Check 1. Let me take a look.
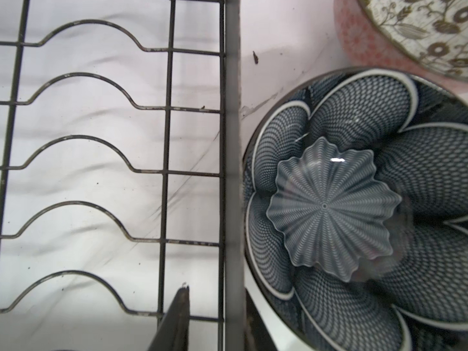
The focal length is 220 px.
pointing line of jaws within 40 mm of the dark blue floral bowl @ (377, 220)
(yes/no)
no
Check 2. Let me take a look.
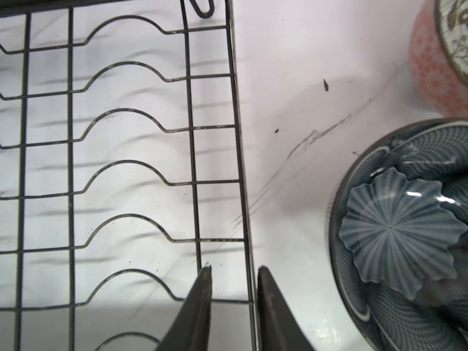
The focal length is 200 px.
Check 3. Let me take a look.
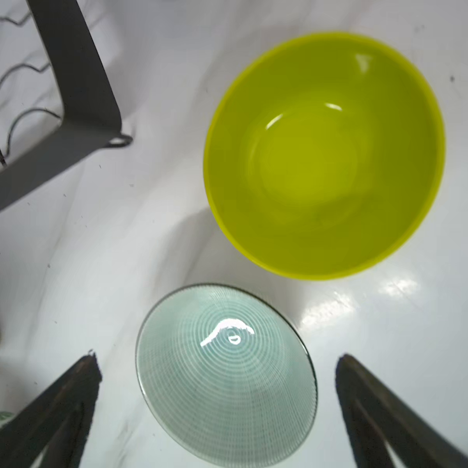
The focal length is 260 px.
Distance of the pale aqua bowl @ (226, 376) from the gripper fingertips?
133 mm
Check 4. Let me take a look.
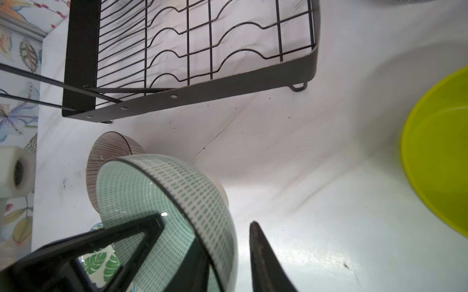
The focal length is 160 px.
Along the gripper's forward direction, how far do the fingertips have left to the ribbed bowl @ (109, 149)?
170 mm
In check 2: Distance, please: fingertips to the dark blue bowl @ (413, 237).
128 mm
